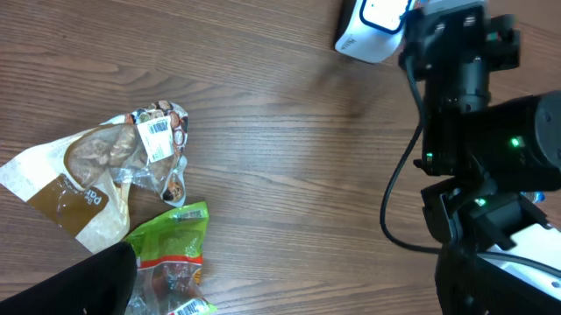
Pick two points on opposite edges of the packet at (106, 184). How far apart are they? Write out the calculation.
Physical size ≈ 13.5 cm
Edges: (87, 131), (125, 234)
Size in pixels = √((125 − 87)² + (234 − 131)²) = 110 px
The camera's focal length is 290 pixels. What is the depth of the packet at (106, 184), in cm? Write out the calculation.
Depth = focal length × physical size ÷ size in pixels = 290 × 13.5 ÷ 110 = 35.6 cm
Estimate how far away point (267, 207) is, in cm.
43.8
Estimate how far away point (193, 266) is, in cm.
38.5
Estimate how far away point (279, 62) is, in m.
0.45
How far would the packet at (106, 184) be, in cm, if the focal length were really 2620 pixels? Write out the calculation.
Depth = focal length × physical size ÷ size in pixels = 2620 × 13.5 ÷ 110 = 321.5 cm
